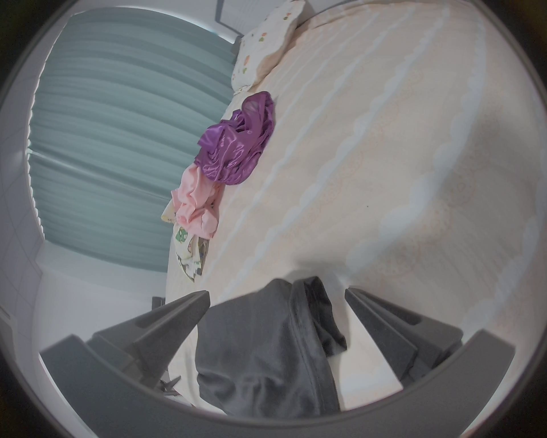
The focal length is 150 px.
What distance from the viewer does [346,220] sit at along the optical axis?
10.7cm

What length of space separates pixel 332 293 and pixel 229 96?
5.363 ft

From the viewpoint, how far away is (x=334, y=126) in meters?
0.14

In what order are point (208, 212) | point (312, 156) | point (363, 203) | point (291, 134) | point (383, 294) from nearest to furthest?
1. point (383, 294)
2. point (363, 203)
3. point (312, 156)
4. point (291, 134)
5. point (208, 212)

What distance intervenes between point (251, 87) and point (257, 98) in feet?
1.00

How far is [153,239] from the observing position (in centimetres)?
176.6

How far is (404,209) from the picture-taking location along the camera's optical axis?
0.247 feet

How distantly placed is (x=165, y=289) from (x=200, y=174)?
276.4cm

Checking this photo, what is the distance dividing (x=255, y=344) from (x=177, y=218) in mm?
340

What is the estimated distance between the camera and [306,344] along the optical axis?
76 millimetres

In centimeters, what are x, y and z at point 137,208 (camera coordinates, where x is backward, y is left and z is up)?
(-140.1, 165.7, 14.0)

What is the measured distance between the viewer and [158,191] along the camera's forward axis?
4.626 feet

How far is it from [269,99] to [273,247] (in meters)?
0.29

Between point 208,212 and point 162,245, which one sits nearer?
point 208,212

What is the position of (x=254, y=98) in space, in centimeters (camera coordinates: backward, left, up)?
(-23.1, 3.5, 23.0)

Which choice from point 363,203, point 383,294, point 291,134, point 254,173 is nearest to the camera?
point 383,294

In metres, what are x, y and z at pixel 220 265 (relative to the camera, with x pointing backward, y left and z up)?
(-0.260, 0.099, -0.085)

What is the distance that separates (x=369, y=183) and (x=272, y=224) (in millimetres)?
110

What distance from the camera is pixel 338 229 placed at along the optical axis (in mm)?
110

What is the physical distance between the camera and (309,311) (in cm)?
8.4

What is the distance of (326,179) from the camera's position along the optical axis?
0.13 metres

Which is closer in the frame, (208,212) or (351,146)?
(351,146)

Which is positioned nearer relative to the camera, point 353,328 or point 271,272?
point 353,328
